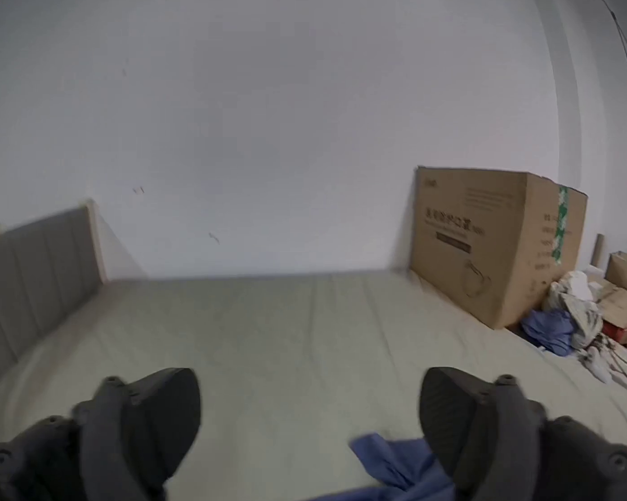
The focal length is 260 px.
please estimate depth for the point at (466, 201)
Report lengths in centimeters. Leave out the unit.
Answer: 81.2
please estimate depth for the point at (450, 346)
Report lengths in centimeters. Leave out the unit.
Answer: 60.8
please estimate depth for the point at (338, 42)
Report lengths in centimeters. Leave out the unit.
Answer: 87.4
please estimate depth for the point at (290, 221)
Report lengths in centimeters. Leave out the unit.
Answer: 107.9
